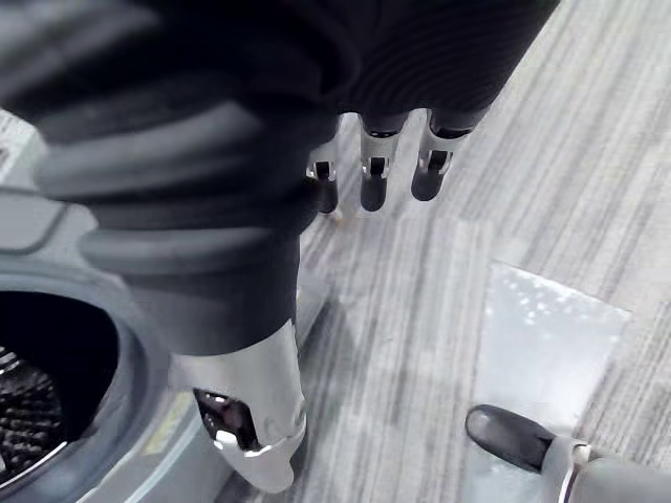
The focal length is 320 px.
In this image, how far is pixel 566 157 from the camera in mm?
577

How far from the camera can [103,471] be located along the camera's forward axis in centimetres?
38.4

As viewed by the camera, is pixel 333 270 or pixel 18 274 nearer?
pixel 18 274

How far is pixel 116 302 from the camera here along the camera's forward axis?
30.8 cm

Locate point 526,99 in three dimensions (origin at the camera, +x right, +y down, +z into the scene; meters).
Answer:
(0.405, -0.331, 0.638)

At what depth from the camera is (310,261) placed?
706mm

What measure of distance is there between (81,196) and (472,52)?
0.212 ft

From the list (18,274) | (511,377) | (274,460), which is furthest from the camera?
(511,377)

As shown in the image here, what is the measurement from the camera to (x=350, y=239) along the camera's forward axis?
27.03 inches

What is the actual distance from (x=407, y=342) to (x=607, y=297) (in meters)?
0.32

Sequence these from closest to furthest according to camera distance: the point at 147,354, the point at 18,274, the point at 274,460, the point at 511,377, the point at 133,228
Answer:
1. the point at 133,228
2. the point at 274,460
3. the point at 18,274
4. the point at 147,354
5. the point at 511,377

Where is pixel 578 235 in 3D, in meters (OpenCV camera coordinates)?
(0.425, -0.047, 0.534)

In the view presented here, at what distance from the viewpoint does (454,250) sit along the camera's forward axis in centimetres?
59.8

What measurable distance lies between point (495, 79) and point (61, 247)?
309 mm

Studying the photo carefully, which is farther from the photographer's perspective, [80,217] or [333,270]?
[333,270]

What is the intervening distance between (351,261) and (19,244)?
1.706 feet

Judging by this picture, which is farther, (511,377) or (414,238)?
(414,238)

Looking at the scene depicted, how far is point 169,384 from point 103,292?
16.3cm

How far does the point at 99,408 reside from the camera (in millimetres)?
391

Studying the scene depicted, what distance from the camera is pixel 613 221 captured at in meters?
0.52

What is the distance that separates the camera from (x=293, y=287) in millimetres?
60

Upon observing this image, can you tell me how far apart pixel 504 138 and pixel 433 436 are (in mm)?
571

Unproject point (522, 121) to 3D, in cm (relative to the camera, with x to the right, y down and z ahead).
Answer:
(38.9, -28.2, 62.8)
